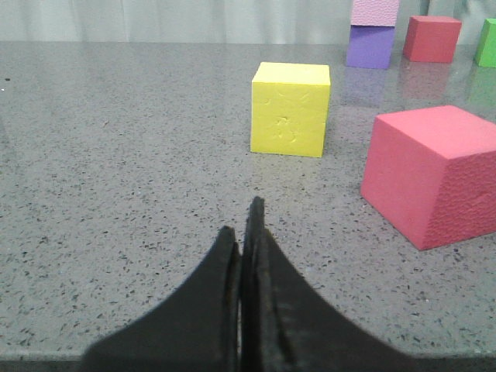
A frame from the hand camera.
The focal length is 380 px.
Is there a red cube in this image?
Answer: yes
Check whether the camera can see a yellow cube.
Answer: yes
